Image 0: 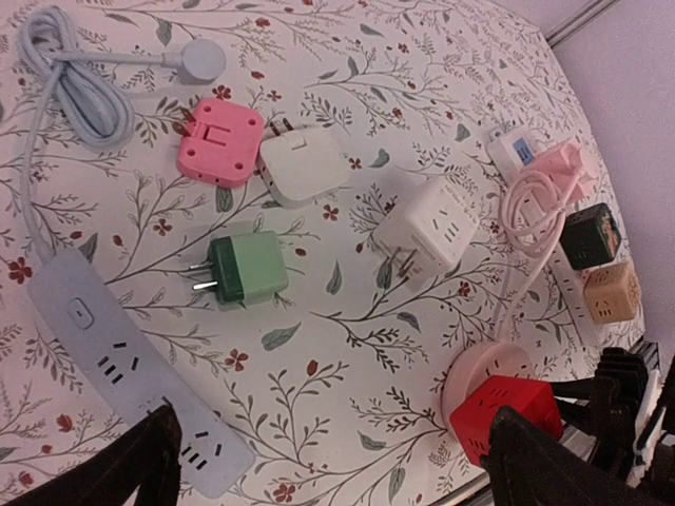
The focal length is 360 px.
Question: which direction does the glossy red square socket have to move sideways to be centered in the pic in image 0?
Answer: right

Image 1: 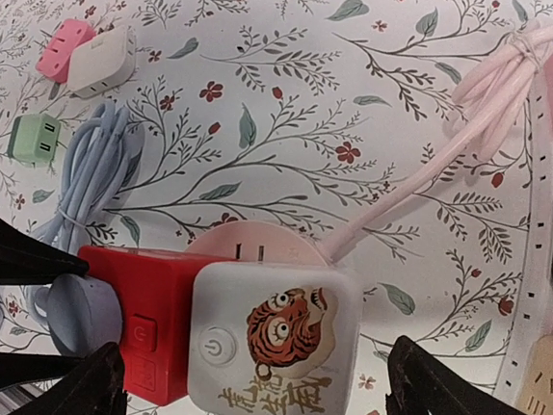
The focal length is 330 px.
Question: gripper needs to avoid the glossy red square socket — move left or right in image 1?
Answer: right

